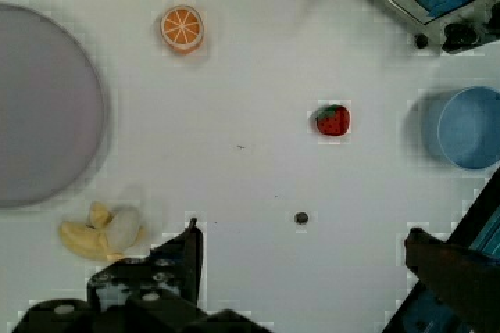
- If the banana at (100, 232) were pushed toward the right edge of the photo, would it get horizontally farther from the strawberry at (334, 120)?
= no
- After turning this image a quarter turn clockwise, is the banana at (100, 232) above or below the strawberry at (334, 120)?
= above
